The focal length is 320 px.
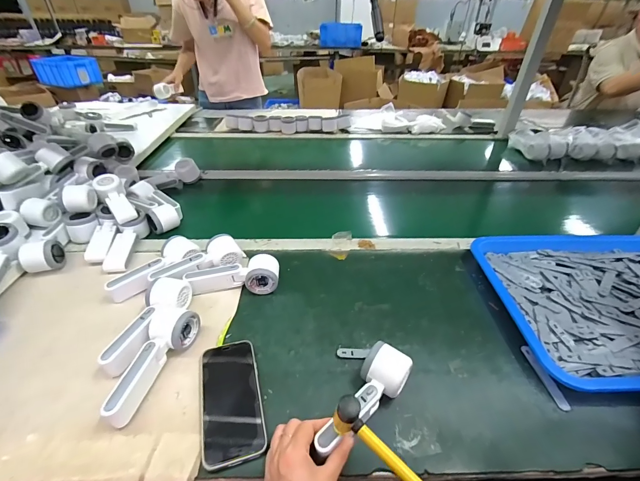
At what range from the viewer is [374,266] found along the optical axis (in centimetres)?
65.1

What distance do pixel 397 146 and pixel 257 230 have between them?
1017 millimetres

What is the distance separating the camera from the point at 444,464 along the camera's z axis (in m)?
0.382

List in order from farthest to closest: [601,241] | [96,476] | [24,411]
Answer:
[601,241] → [24,411] → [96,476]

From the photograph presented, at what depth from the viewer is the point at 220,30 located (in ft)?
4.802

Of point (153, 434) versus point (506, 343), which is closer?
point (153, 434)

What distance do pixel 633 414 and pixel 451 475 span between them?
0.254m

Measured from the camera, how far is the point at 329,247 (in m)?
0.701

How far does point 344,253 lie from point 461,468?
406mm

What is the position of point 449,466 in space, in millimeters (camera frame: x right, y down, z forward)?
(156, 272, 381)

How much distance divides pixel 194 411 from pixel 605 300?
0.688 metres

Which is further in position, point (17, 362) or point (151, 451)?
point (17, 362)

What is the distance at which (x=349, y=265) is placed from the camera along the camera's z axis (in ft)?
2.145

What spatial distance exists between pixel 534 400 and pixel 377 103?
2.391m

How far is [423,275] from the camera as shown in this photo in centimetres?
62.7

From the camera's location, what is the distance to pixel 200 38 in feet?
4.914

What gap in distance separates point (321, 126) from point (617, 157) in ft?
3.552

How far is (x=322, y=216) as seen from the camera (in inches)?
80.62

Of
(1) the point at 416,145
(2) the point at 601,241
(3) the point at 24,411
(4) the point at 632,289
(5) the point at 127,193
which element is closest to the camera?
(3) the point at 24,411

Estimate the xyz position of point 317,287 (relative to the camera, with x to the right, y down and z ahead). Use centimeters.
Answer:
(-0.5, 8.9, 60.2)

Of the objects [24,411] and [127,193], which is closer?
[24,411]

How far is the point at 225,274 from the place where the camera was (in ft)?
1.929

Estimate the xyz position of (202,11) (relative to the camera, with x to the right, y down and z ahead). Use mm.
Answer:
(-532, -1038, 1432)
